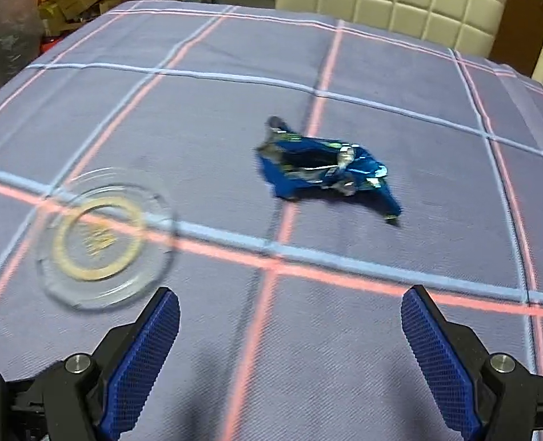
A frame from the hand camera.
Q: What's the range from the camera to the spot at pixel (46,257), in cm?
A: 17.2 cm.
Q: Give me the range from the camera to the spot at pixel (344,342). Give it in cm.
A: 15.5 cm.
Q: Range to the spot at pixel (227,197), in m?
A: 0.206 m.
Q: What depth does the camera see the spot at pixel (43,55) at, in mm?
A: 337 mm.
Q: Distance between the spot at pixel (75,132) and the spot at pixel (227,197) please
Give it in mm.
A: 145 mm.
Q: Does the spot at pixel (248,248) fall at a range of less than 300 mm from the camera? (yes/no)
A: Yes.
